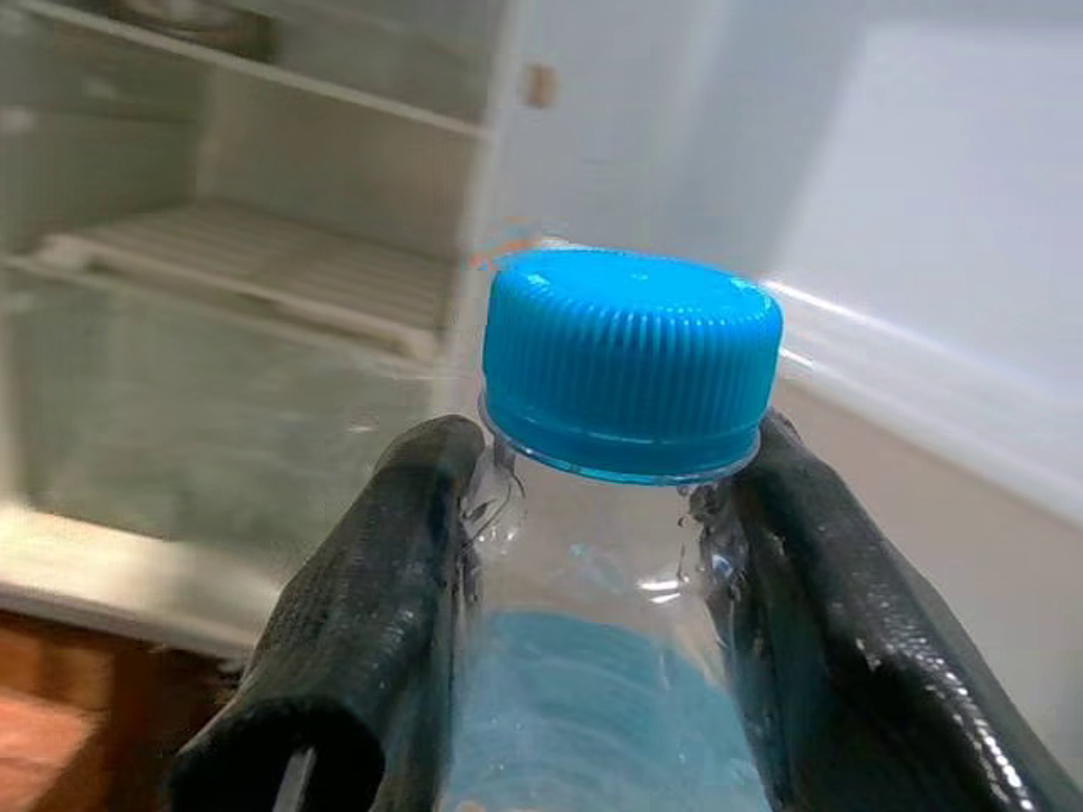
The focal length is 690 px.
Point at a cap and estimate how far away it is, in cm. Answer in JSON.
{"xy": [630, 362], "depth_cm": 6.4}
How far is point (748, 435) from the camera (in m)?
0.071
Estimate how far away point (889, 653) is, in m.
0.058
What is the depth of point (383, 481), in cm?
7.3
